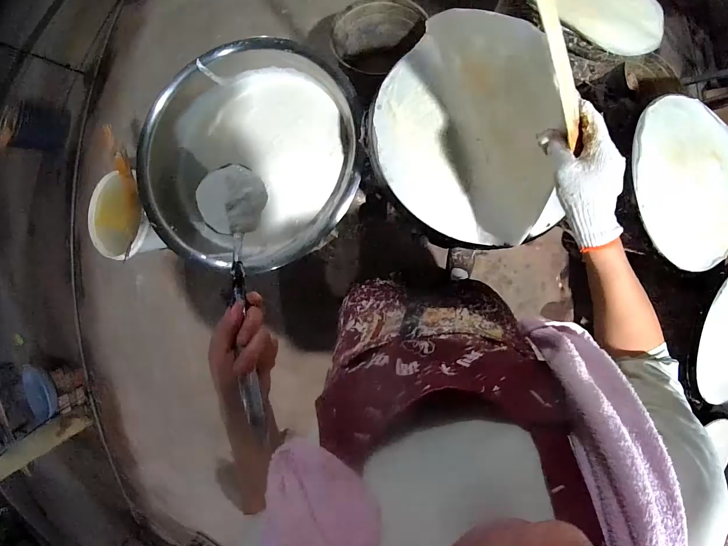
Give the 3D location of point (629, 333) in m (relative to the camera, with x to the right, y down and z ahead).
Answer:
(0.290, 0.063, 0.313)

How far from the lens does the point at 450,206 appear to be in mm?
566

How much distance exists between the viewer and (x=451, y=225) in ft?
1.876

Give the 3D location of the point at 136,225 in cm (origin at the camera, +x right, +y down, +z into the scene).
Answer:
(-62.6, -13.8, 83.4)

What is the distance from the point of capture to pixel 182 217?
788mm

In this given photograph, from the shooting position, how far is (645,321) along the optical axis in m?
0.306

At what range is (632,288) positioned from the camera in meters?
0.308

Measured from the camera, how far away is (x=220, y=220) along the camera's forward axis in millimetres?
446

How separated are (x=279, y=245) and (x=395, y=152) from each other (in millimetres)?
389

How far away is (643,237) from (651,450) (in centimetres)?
57.3

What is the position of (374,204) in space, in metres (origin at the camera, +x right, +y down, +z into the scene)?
(0.037, -0.264, 1.377)

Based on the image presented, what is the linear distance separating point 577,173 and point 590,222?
0.167 ft

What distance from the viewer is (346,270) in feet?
4.412

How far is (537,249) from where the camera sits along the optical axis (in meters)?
1.311

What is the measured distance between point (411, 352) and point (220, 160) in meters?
0.634

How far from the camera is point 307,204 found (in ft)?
2.570
